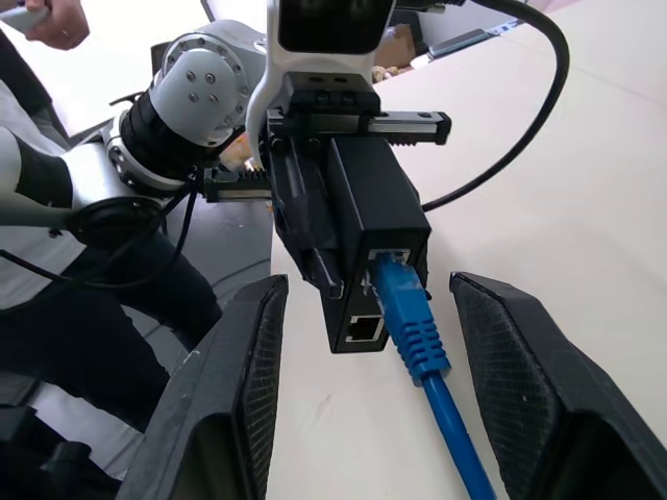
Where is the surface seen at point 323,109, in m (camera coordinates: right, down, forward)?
(-0.002, -0.051, 0.152)

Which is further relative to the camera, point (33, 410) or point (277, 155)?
point (33, 410)

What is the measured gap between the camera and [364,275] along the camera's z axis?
0.121 meters

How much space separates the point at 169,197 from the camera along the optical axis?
0.305 meters

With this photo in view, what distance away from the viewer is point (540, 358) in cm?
6.4

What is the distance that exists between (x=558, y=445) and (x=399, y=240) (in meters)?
0.065

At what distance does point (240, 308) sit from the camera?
7.9 centimetres

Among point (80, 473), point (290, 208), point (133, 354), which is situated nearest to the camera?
point (290, 208)

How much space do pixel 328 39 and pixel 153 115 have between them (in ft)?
0.477

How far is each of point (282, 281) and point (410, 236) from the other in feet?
0.125

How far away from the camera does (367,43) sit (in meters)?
0.160

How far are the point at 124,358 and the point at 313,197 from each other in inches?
27.85

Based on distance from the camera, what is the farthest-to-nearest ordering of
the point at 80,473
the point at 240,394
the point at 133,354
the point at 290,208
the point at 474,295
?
the point at 133,354 → the point at 80,473 → the point at 290,208 → the point at 474,295 → the point at 240,394

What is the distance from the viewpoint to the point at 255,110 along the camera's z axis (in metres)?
0.174

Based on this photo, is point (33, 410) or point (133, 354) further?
point (133, 354)

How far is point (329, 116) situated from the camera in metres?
0.154

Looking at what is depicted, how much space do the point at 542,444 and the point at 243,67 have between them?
0.773 ft

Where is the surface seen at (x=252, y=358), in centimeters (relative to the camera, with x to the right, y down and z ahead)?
(-1.2, 1.8, 6.7)

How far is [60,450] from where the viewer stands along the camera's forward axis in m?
0.509

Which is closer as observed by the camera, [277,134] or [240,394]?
[240,394]

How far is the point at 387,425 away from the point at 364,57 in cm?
20.9

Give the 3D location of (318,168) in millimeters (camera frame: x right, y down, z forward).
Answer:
(-4, -29, 148)

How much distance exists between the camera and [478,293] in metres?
0.087
